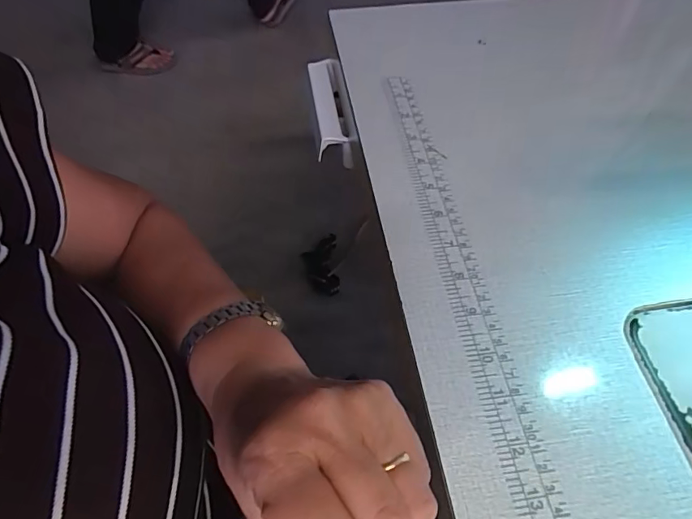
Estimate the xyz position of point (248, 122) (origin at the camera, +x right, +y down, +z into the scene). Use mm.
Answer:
(-336, -469, 1669)

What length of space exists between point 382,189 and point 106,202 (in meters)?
0.180

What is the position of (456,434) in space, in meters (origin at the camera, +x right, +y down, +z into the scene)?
(0.057, 0.091, 0.245)

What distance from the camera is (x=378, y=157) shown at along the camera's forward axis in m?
0.368

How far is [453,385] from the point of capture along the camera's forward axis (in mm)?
259

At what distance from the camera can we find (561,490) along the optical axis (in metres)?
0.230

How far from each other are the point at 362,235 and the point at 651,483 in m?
1.097

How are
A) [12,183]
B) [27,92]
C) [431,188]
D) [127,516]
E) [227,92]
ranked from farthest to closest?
[227,92] > [431,188] > [27,92] > [12,183] > [127,516]

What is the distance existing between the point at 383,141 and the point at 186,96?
1.538 m

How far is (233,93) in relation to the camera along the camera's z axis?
1.732m

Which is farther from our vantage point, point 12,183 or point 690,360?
point 690,360

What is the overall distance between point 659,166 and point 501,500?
2.027 ft

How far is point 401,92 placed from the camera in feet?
1.339

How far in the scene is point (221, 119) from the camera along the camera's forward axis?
1.695m

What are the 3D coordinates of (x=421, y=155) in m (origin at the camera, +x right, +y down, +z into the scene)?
(0.056, -0.077, 0.364)

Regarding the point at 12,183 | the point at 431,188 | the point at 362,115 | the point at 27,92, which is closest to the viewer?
the point at 12,183

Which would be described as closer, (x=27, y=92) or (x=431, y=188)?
(x=27, y=92)

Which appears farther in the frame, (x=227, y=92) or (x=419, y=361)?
(x=227, y=92)

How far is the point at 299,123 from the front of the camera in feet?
5.101

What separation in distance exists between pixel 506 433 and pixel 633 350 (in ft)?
0.314

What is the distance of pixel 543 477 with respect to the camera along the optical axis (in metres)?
0.234

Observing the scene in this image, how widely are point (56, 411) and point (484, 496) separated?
0.635 feet

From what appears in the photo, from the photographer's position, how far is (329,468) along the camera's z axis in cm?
14.3
